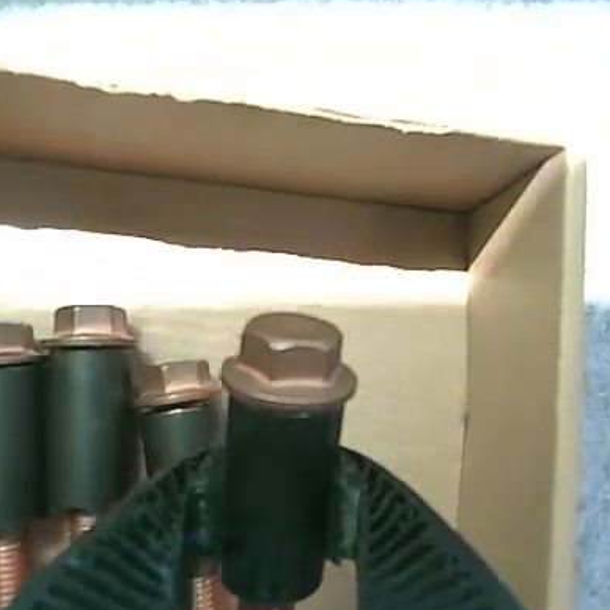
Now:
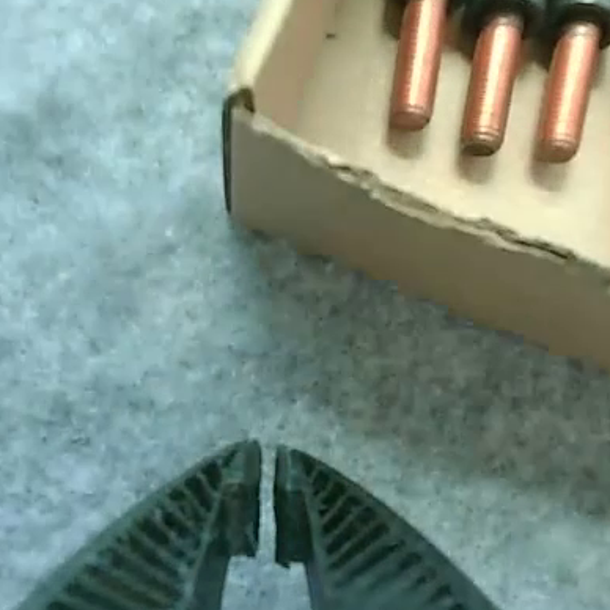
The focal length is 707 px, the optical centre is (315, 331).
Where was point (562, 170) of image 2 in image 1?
out of view
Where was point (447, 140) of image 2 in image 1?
out of view
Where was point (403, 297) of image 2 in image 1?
out of view
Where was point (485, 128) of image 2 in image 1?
out of view
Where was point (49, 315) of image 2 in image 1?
out of view
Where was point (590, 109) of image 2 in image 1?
hidden
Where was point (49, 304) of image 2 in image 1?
out of view
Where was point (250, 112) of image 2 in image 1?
out of view
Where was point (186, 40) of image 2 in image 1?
out of view
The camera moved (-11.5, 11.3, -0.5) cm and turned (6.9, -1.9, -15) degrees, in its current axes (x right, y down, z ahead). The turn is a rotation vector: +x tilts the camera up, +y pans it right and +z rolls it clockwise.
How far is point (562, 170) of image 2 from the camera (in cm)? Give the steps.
In image 1: out of view, so can't triangulate
Estimated depth ≈ 16.5 cm
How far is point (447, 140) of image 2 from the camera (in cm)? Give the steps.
In image 1: out of view, so can't triangulate
Estimated depth ≈ 16.3 cm
